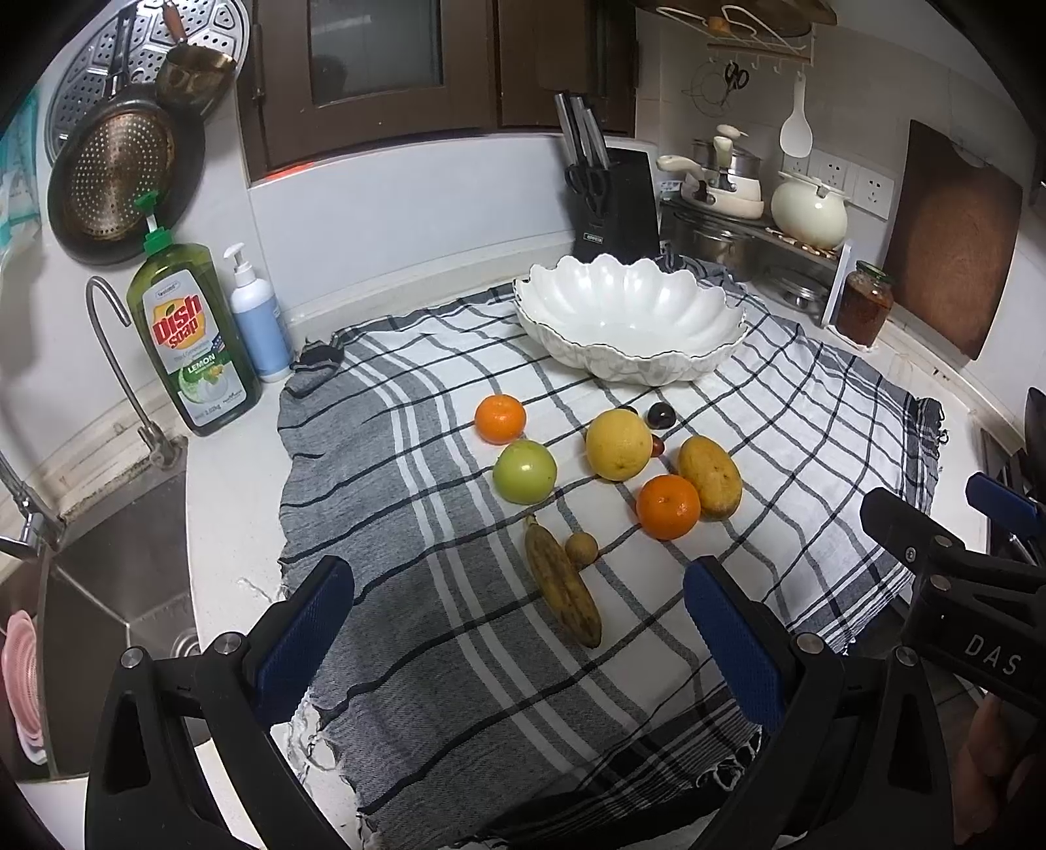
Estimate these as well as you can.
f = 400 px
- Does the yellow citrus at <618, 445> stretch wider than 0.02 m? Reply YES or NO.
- YES
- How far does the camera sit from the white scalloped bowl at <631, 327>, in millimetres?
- 516 mm
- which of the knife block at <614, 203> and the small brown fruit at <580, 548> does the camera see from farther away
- the knife block
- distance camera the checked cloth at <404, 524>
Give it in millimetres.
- 298 mm
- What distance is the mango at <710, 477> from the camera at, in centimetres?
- 28.9 cm
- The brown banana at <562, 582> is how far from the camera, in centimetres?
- 23.7 cm
